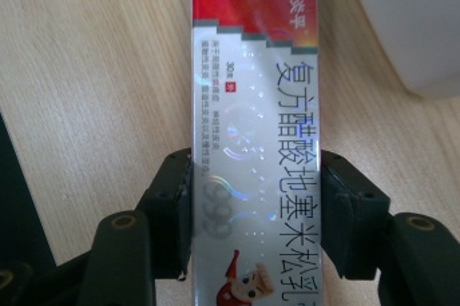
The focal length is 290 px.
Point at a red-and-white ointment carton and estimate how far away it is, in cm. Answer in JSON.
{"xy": [257, 205], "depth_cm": 8.3}
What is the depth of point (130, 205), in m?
0.115
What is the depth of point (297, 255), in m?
0.082
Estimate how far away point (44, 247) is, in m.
0.116
